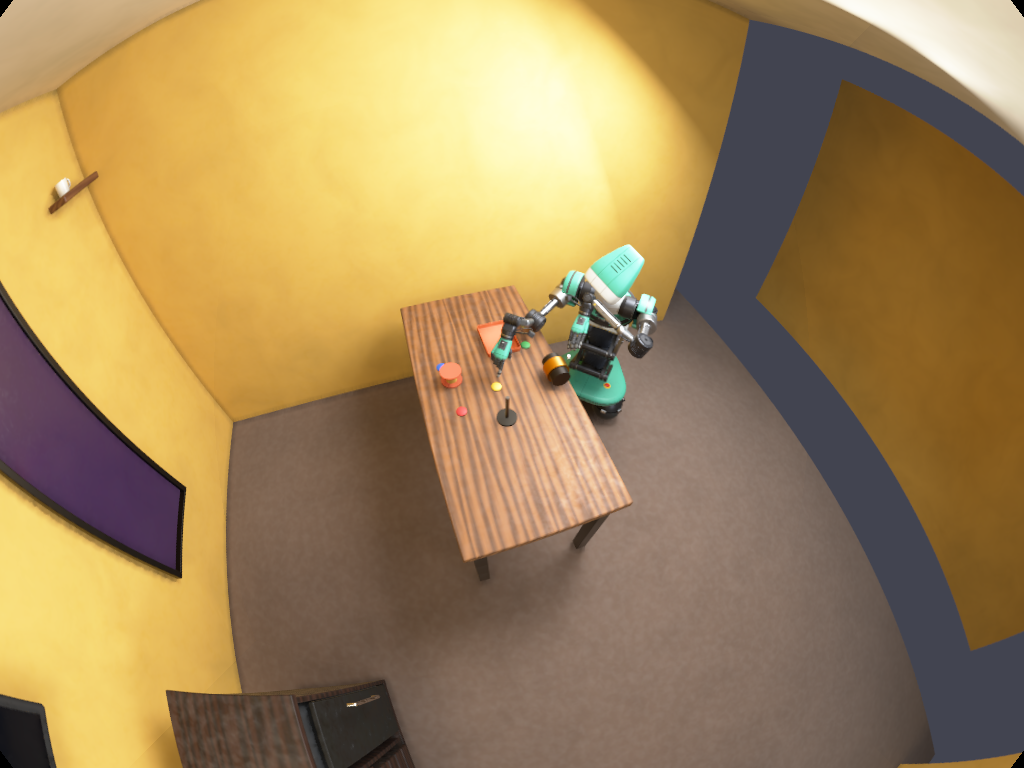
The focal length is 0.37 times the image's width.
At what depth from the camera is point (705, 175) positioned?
2.193 meters

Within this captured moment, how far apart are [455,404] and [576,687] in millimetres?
1618

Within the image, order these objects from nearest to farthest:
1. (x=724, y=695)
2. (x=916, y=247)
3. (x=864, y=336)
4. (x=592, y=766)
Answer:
(x=592, y=766) → (x=724, y=695) → (x=916, y=247) → (x=864, y=336)

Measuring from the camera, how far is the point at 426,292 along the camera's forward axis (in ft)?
7.516

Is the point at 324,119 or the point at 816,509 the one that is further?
the point at 816,509

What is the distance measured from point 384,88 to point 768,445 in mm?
3391

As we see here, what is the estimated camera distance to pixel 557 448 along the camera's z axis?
155.8 cm

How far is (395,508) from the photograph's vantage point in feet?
7.072

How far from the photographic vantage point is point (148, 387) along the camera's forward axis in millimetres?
1449

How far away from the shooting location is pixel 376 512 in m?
2.129

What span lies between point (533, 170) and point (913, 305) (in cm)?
330.1

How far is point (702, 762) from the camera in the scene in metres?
1.145

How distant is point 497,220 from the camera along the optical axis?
2.066 metres

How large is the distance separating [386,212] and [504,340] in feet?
3.191

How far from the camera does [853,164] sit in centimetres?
197.3

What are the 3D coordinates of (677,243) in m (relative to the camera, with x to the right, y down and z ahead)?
(1.296, -1.100, 2.641)

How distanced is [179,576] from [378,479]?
1.394 meters

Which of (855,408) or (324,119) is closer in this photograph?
(324,119)

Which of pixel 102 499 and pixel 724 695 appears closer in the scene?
pixel 102 499

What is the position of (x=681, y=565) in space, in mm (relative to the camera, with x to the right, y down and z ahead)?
(1022, 1094, 1952)

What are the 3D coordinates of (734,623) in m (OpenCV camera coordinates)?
(1.336, 1.438, 1.686)

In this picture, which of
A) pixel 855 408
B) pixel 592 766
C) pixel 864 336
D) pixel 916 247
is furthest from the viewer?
pixel 855 408

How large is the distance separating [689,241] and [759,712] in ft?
11.056
